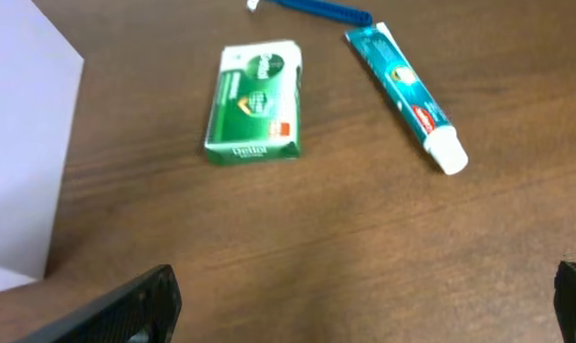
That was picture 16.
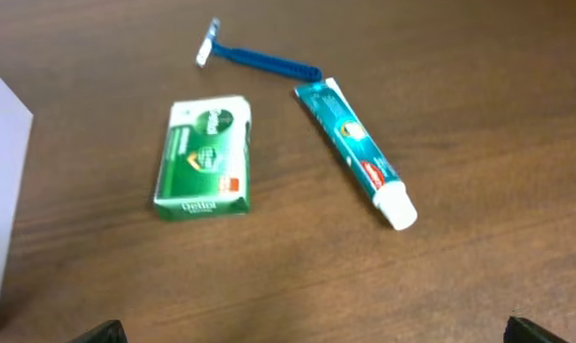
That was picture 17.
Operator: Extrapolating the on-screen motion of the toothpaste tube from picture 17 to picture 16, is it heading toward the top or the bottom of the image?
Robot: the top
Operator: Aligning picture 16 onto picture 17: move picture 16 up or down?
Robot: down
